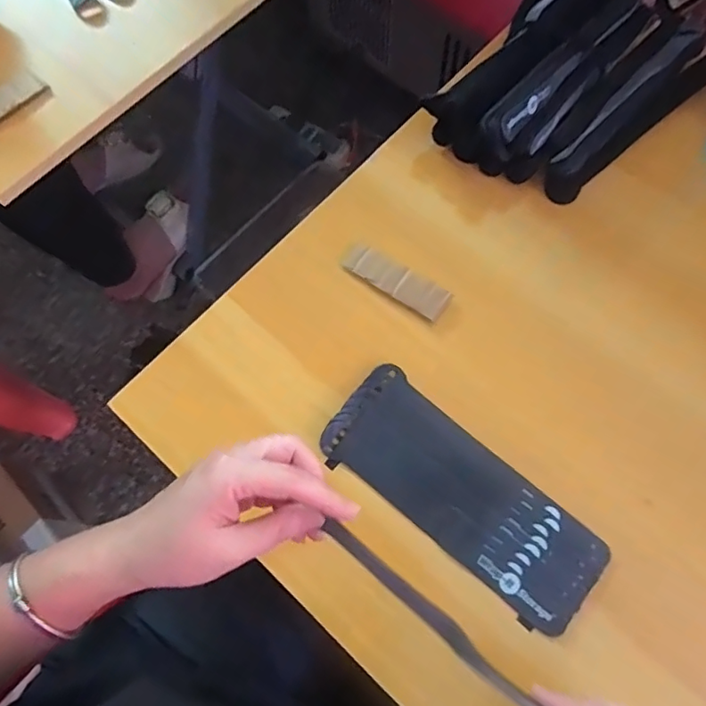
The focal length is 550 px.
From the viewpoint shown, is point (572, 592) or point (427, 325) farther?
point (427, 325)

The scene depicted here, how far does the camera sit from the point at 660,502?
0.386m

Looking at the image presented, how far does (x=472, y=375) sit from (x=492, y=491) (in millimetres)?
87

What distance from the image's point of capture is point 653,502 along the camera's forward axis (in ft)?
1.269

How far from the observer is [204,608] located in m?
0.419

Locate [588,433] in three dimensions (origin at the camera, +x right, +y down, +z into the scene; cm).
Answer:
(17.1, 5.8, 39.7)

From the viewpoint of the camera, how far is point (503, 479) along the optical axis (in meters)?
0.381

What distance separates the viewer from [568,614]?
0.351 meters

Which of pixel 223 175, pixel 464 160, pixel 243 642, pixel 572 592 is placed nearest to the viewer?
pixel 572 592

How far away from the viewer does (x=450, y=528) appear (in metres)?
0.374

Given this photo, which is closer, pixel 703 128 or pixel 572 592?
pixel 572 592

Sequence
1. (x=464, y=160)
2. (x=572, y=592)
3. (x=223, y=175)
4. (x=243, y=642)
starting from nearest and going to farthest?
1. (x=572, y=592)
2. (x=243, y=642)
3. (x=464, y=160)
4. (x=223, y=175)

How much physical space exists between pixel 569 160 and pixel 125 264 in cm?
70.1

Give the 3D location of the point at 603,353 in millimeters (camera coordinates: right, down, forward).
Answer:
(191, 0, 417)

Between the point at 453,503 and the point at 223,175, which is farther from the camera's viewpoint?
the point at 223,175

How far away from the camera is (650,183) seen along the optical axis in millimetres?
477

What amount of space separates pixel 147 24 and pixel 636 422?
545mm

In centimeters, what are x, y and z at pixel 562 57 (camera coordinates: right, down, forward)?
(17.4, -24.5, 45.4)

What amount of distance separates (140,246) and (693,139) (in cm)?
77.5

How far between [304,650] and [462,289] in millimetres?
308

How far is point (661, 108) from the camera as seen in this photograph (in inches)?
19.49

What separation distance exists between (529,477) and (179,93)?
34.08 inches

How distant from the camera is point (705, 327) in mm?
415
